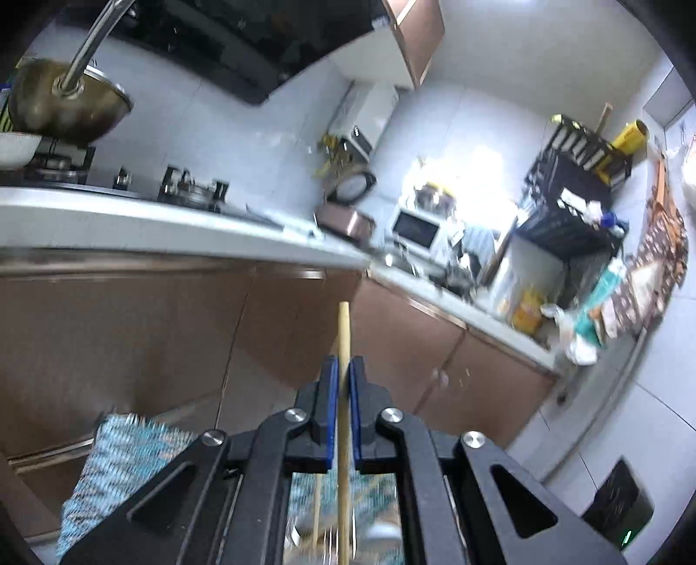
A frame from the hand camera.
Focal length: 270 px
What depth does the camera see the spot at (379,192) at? It's 155.9 cm away.
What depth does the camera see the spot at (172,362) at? It's 39.5 cm away.
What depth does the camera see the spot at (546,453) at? It's 56.6 cm away.
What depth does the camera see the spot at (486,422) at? It's 86.3 cm away.
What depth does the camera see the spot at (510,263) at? It's 127.8 cm away.
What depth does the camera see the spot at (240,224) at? It's 45.7 cm away.
